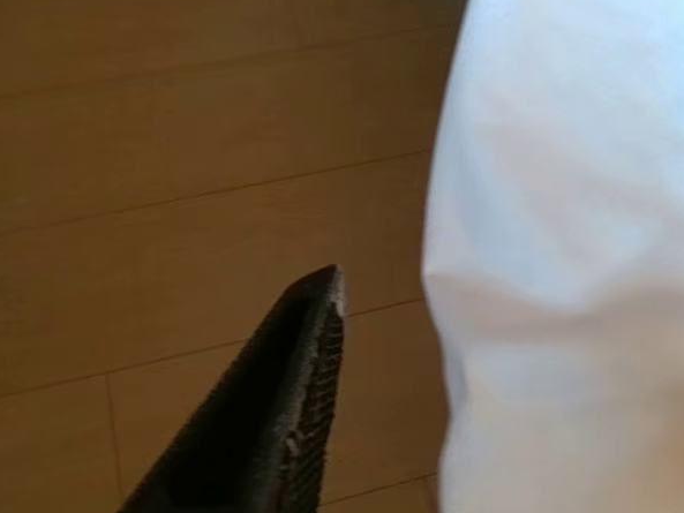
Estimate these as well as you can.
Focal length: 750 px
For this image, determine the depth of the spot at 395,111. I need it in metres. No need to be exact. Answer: About 0.94 metres.
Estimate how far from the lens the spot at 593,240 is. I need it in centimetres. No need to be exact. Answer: Its depth is about 23 centimetres.
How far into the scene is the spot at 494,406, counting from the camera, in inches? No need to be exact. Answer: It's about 9 inches away.
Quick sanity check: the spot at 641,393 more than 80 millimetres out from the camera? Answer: Yep
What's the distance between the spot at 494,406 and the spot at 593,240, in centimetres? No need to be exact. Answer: approx 6 centimetres
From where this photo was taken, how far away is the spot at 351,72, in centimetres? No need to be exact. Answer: It's about 97 centimetres away.
